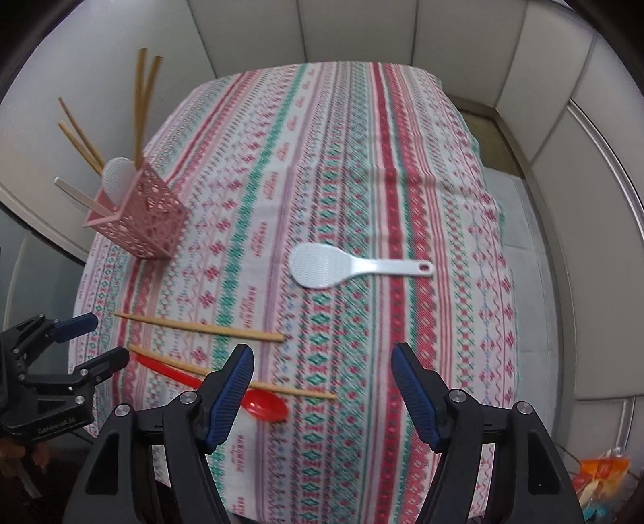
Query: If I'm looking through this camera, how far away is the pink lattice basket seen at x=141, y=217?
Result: 19.1 centimetres
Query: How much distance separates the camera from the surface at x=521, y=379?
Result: 44.5 centimetres
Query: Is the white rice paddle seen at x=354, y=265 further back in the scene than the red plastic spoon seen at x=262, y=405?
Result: yes
